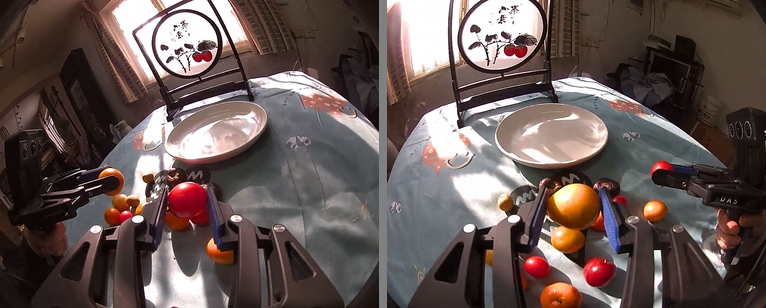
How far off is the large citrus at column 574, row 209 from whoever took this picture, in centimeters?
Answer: 10 cm
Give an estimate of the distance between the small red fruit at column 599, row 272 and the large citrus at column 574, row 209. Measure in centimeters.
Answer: 10 cm
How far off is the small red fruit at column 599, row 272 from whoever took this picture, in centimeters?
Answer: 13 cm
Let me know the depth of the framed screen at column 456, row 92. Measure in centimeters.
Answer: 35 cm
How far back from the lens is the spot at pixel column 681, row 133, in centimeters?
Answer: 43 cm
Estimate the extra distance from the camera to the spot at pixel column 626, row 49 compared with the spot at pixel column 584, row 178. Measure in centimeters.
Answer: 96 cm
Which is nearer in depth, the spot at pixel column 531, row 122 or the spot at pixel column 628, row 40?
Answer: The spot at pixel column 531, row 122
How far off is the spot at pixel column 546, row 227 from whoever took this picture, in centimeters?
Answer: 20 cm
